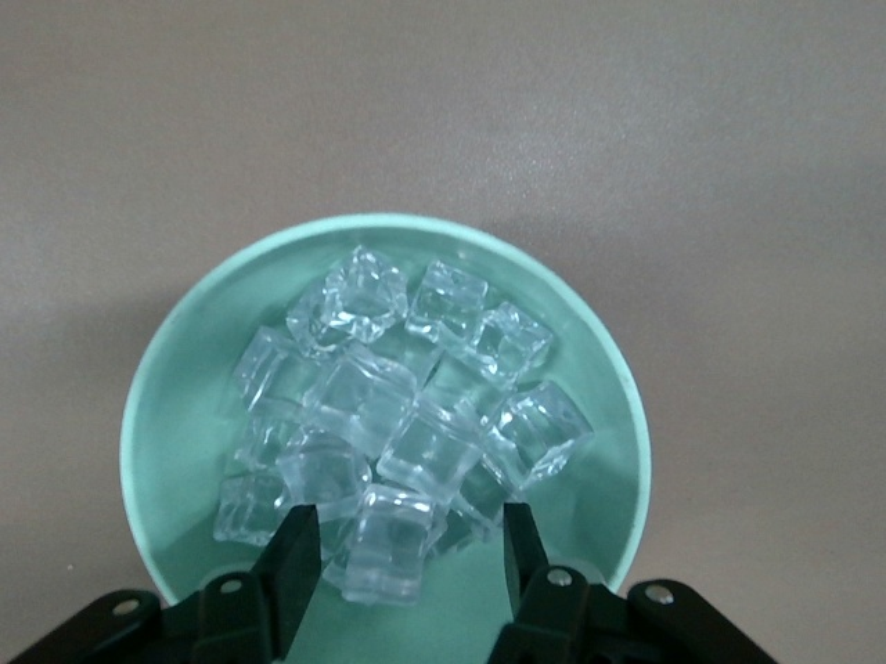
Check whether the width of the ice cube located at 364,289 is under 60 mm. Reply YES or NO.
YES

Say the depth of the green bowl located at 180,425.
approximately 148 mm

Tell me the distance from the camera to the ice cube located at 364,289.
approximately 148 mm

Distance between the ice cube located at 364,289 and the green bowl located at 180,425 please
approximately 63 mm

